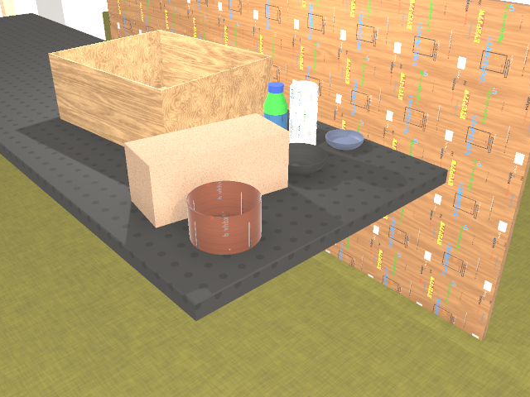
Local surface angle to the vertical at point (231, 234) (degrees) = 1
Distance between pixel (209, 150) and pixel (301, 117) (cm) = 25.9
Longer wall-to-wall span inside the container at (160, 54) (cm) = 35.7
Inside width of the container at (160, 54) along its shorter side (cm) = 29.4
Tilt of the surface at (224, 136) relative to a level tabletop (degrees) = 0
